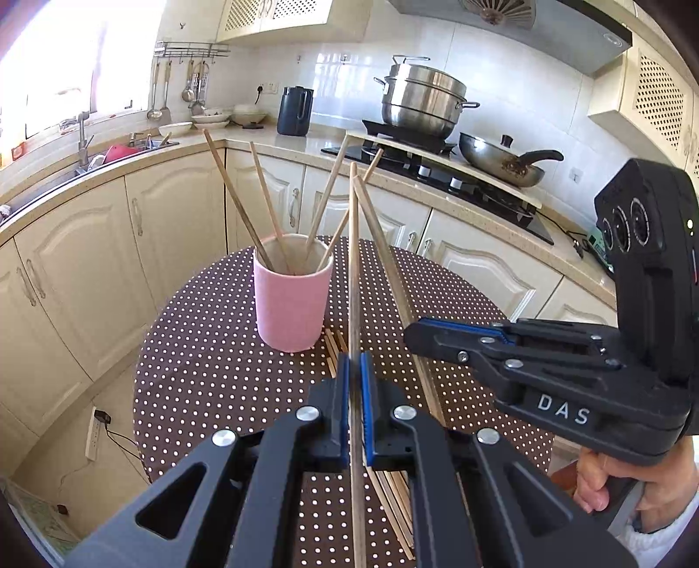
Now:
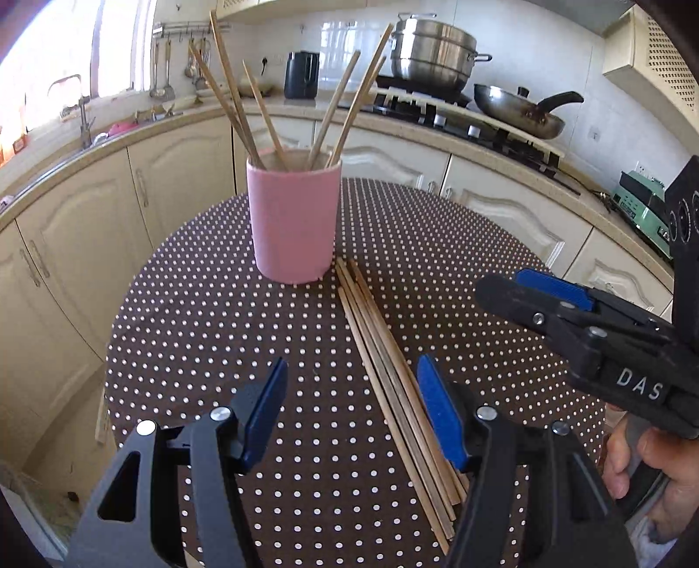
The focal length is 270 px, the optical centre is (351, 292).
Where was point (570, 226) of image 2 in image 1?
[541, 275]
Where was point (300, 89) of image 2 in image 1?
[292, 125]
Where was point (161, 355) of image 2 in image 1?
[185, 410]
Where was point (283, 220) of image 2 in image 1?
[285, 308]
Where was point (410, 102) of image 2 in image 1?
[397, 147]
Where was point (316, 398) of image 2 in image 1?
hidden
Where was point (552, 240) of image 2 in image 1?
[524, 288]
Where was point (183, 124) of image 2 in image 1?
[178, 156]
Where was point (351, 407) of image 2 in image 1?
hidden
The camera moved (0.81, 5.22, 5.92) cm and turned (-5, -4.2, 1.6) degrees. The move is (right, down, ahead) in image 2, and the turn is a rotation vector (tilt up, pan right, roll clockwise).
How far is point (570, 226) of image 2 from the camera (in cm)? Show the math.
Match in image 1: (541, 275)
Lens distortion: too large to triangulate
Depth ≈ 48.5 cm
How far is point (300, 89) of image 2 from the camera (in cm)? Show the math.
Match in image 1: (292, 125)
Lens distortion: too large to triangulate
Depth ≈ 85.3 cm
